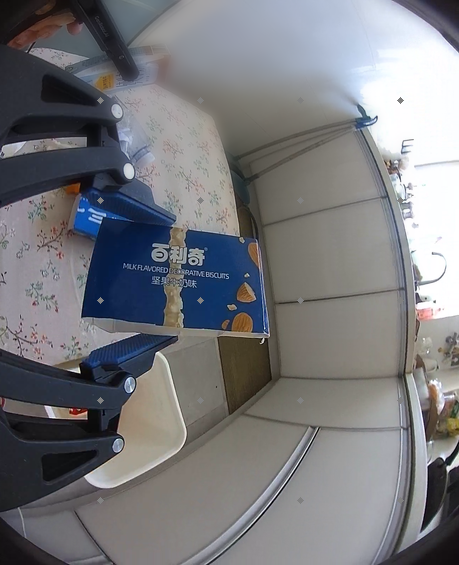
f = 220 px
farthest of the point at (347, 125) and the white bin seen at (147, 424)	the point at (347, 125)
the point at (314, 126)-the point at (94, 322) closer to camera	the point at (94, 322)
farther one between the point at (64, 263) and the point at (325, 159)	the point at (325, 159)
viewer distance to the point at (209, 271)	0.11 meters
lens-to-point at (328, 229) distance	0.90 meters
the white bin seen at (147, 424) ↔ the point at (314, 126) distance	1.28 meters
